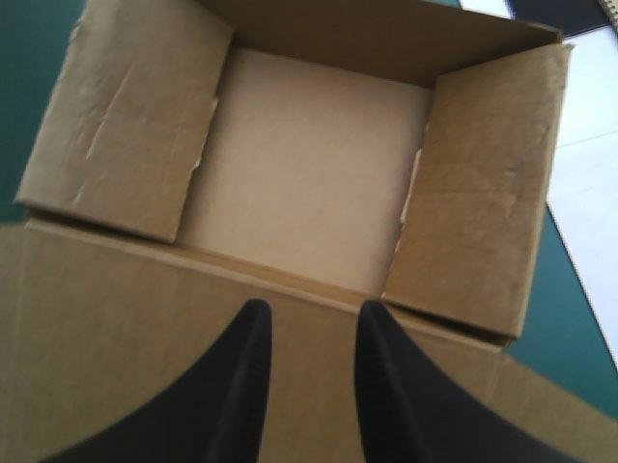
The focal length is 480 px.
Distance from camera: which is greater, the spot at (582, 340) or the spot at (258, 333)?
The spot at (582, 340), it's more distant.
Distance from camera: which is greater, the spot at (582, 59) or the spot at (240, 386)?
The spot at (582, 59), it's more distant.
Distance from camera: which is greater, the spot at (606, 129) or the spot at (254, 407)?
The spot at (606, 129), it's more distant.
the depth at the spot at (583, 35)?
That's 39.6 cm.
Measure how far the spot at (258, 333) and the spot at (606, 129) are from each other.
Estimated: 38.4 cm.
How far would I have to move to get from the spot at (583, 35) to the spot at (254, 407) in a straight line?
About 42.4 cm apart.
